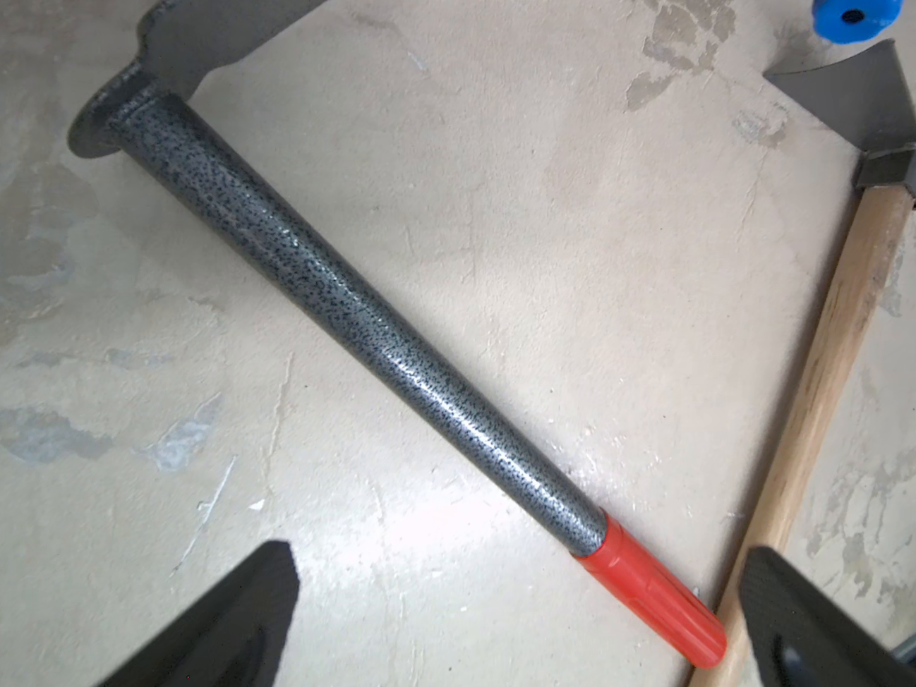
The speckled dark shaft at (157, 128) on the left side of the tool?
yep
I want to point straight at the speckled dark shaft. In my camera view, up or down?
up
How far forward, along the gripper's axis, is the speckled dark shaft from the tips of the jaws? Roughly is fine.
approximately 8 centimetres
